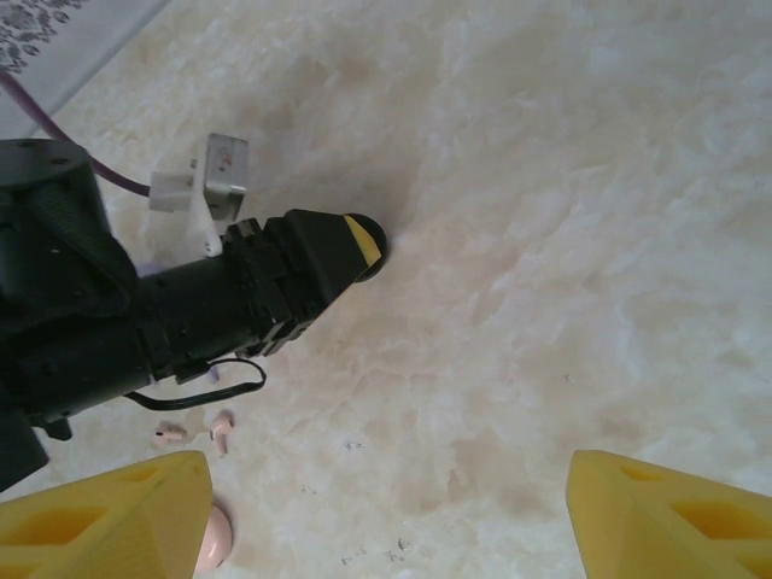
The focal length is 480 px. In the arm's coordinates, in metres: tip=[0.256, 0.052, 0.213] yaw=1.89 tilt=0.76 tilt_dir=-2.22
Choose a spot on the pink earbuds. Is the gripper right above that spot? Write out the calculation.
Pink earbuds: pixel (220, 427)
Where the gripper would land: (556, 403)
Error right in the image: about -0.262 m
Error up in the image: about -0.028 m
Image right, in the arm's axes = (cos(yaw), sin(yaw)) = (cos(1.89), sin(1.89)) = (-0.314, 0.949)
Image up, in the arm's axes = (-sin(yaw), cos(yaw)) = (-0.949, -0.314)
Move = error right * image right + error up * image up = -0.262 * (-0.314, 0.949) + (-0.028) * (-0.949, -0.314) = (0.109, -0.240) m
Target = tip + move = (0.256, 0.052) + (0.109, -0.240) = (0.365, -0.188) m
Length of the move = sqrt(0.109^2 + (-0.240)^2) = 0.264 m
Lined up (within 0.02 m)? 0.264 >= 0.02, so no
